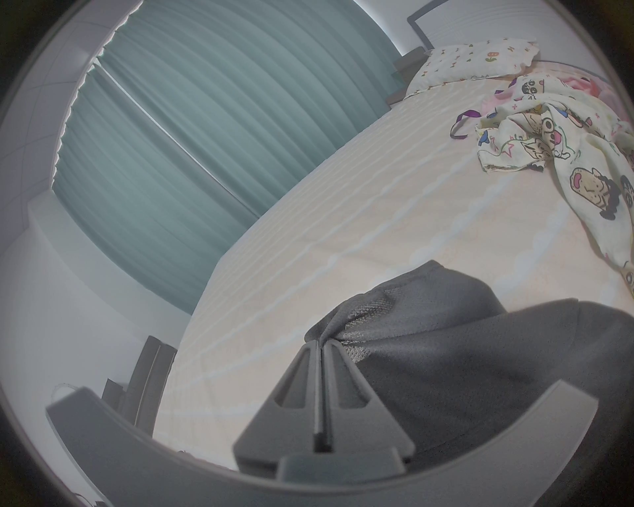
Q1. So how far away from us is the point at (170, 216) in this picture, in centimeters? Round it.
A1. about 117 cm

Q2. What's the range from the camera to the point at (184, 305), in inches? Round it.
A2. about 70 in

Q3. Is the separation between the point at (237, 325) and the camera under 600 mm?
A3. yes

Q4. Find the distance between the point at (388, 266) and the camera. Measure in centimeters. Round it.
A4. about 17 cm

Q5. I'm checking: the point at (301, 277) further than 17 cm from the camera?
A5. yes

